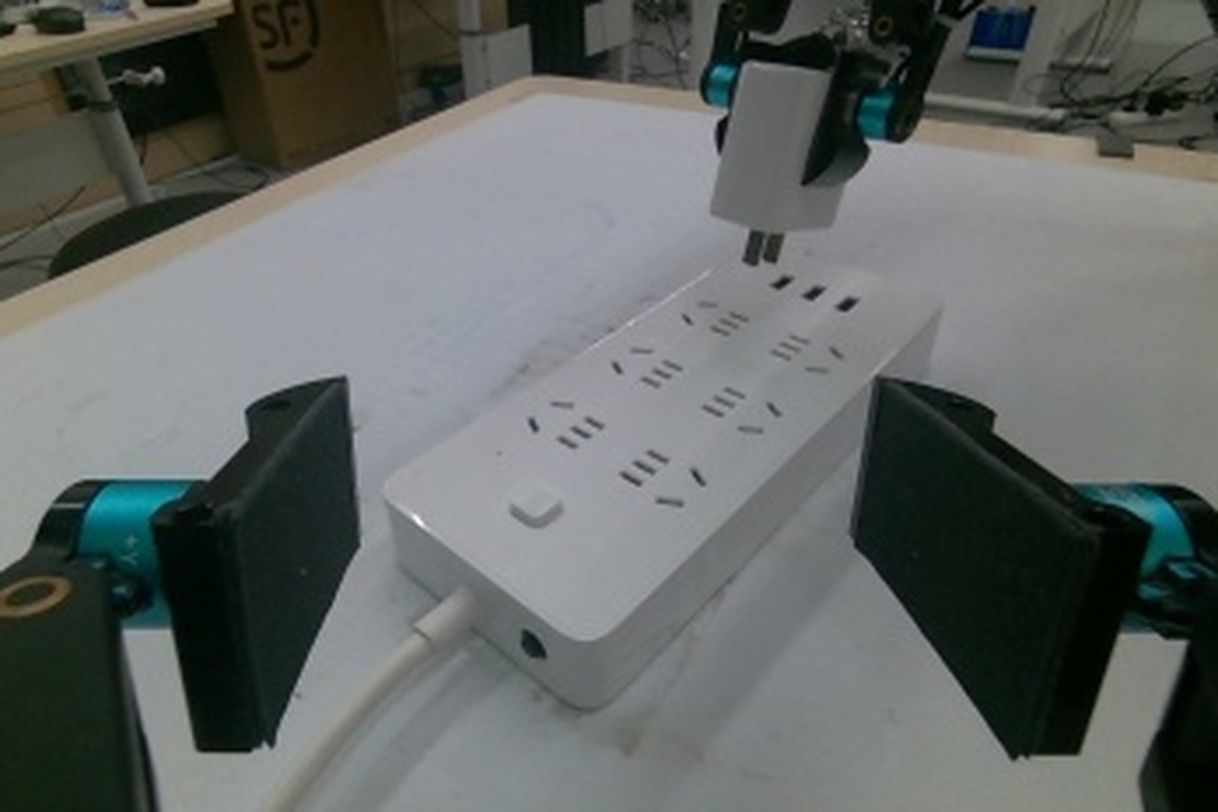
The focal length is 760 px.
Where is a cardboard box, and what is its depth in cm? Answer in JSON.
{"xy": [299, 50], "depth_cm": 237.0}
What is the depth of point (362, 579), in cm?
23.8
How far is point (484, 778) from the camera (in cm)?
18.5
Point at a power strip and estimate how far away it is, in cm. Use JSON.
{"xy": [596, 502], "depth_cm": 21.7}
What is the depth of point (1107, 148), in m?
0.509
